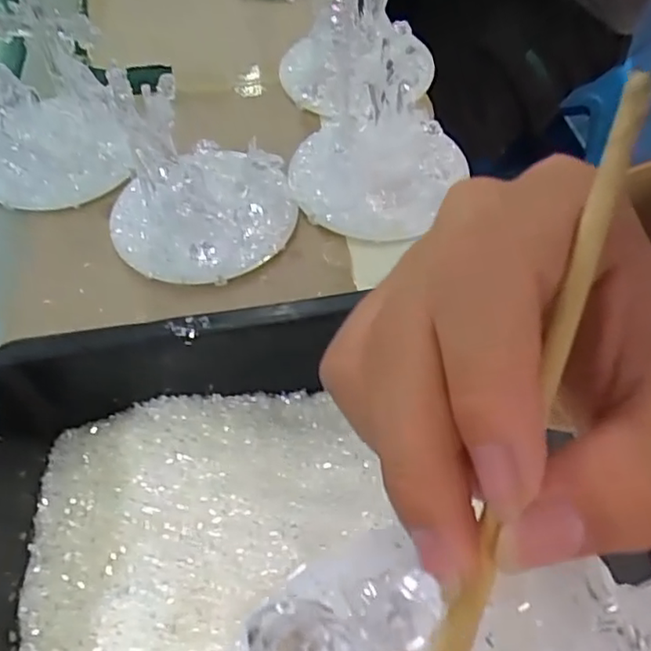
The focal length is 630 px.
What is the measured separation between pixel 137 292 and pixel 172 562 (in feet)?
0.656

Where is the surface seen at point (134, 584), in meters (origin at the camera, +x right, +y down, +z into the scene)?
(-0.079, 0.107, 0.261)

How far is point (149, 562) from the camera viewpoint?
0.880 feet

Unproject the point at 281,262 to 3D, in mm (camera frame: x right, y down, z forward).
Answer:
(-30, -43, 429)

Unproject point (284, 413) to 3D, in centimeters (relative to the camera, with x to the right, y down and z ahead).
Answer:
(-2.1, 4.6, 32.7)

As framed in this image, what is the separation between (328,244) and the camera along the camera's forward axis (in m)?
0.434

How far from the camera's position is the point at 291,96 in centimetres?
52.9

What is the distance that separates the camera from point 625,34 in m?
0.872

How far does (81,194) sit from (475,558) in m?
0.432

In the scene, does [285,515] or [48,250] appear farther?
[48,250]

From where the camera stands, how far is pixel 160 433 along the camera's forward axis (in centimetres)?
30.6

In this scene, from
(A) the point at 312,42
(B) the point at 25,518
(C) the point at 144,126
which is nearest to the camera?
(B) the point at 25,518

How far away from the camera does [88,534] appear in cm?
28.1

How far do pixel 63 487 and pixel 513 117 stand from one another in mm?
802

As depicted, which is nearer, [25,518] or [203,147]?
[25,518]

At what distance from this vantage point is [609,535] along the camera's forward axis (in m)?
0.118

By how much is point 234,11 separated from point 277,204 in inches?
13.69

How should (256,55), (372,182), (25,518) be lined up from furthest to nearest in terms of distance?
(256,55), (372,182), (25,518)

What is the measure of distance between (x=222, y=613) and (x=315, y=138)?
342mm

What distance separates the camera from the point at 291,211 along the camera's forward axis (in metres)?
0.447

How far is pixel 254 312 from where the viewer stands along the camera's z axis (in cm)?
29.3

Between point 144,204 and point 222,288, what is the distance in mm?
83

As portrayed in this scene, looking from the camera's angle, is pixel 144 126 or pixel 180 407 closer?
pixel 180 407
